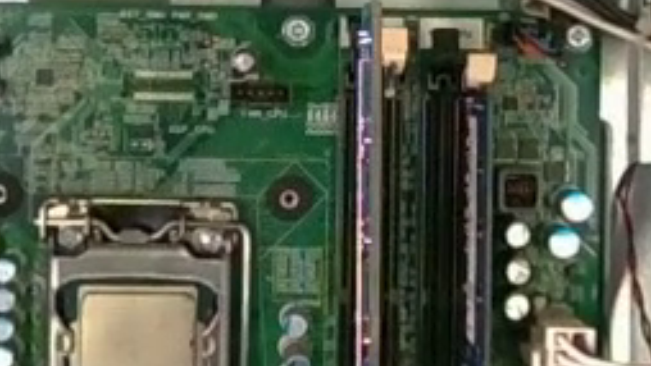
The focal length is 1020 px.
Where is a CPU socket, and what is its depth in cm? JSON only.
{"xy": [144, 316], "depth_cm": 25.6}
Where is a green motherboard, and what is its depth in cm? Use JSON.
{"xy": [14, 257], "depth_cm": 26.0}
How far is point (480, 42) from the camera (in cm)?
26.4
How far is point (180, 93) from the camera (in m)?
0.264
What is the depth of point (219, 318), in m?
0.257
